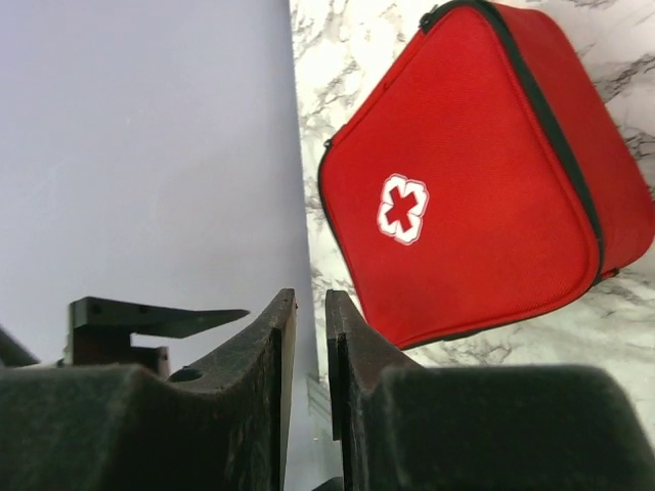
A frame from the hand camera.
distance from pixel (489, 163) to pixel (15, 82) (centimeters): 57.7
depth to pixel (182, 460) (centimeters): 4.3
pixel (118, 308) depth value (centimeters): 29.7
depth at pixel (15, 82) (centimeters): 50.4
